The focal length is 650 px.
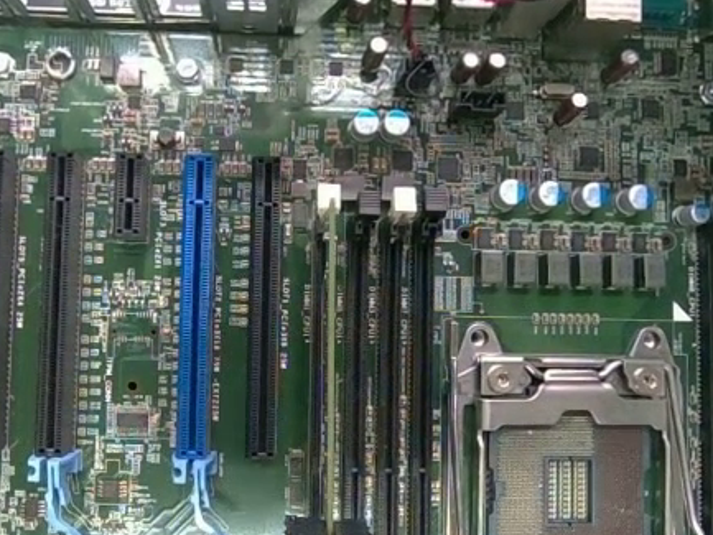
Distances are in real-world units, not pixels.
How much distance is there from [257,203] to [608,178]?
115 millimetres

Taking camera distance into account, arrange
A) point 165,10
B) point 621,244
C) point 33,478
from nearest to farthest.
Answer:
point 33,478 → point 165,10 → point 621,244

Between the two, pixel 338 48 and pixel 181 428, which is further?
pixel 338 48

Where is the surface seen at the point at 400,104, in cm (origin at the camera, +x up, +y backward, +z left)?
(5.2, -21.4, -1.4)

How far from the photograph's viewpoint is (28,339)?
190 mm

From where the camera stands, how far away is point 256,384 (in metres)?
0.195

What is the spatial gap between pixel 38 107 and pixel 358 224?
0.352ft

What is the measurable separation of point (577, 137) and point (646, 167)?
0.025 metres

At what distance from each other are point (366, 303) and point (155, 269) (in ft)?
0.218

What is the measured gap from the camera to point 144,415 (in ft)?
0.630

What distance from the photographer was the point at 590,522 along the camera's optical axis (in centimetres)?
20.5

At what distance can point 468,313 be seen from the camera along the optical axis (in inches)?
8.22

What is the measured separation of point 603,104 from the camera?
0.223 meters

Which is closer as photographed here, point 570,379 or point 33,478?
point 33,478

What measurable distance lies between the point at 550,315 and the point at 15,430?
0.560 feet

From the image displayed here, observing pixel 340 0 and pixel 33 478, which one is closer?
pixel 33 478

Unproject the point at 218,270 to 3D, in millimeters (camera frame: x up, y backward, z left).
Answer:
(-1, -200, 43)

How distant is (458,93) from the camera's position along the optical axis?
20.7 centimetres

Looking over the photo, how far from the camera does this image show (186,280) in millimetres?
191

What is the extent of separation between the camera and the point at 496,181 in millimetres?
215

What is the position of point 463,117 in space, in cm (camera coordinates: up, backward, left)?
(4.8, -21.5, -3.4)

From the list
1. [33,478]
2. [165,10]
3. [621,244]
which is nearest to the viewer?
[33,478]

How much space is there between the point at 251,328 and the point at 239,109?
70 millimetres
